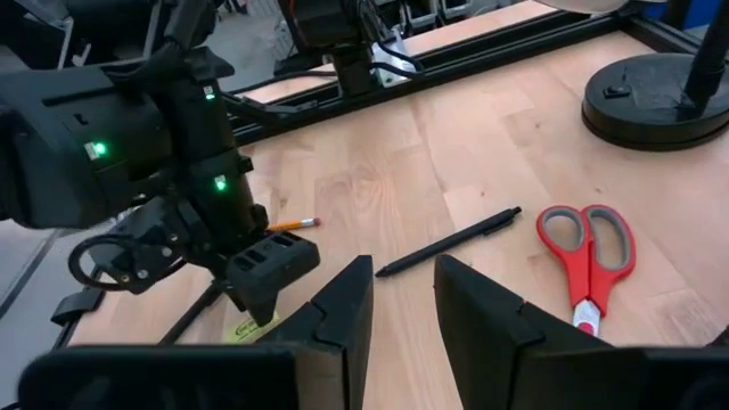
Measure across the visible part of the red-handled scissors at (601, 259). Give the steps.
Actual span ≈ 5.8 cm
Endpoints: (567, 273), (635, 247)
Apparent span = √((635 − 567)² + (273 − 247)²) = 73 px
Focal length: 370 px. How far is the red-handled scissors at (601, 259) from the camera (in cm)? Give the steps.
Depth = focal length × actual span ÷ apparent span = 370 × 5.8 ÷ 73 = 29.4 cm
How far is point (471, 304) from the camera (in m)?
0.07
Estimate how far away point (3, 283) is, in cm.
180.8
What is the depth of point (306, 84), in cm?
63.0
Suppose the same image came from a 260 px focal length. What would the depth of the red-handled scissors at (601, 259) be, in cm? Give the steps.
Depth = focal length × actual span ÷ apparent span = 260 × 5.8 ÷ 73 = 20.7 cm
